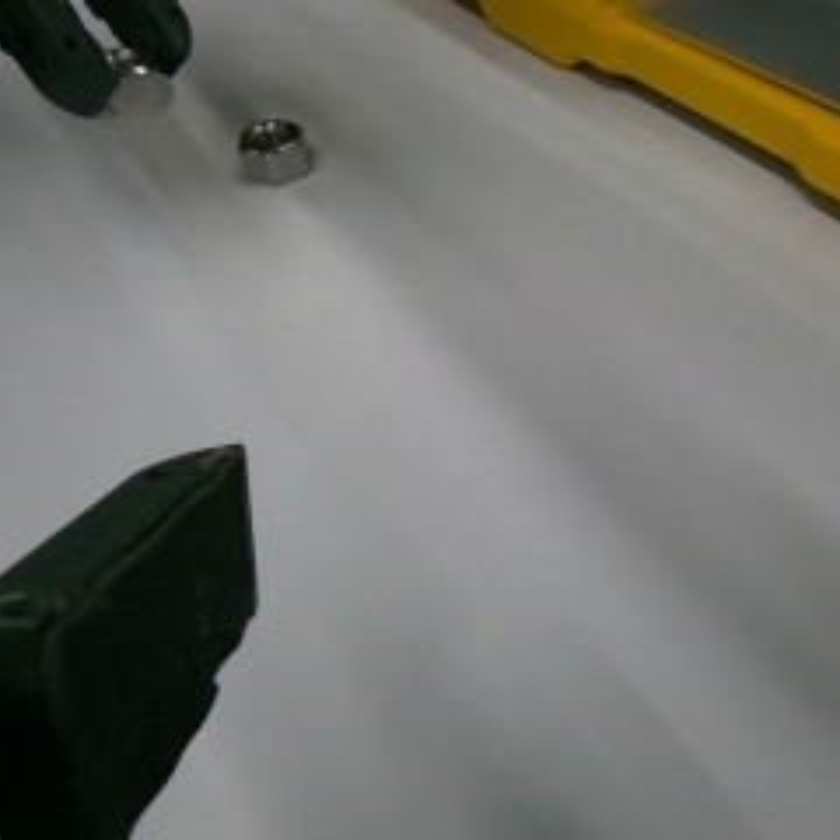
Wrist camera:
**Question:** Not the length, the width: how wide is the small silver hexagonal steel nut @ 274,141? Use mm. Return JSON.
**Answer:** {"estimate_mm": 22}

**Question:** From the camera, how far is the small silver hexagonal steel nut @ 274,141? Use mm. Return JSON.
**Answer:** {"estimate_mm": 252}

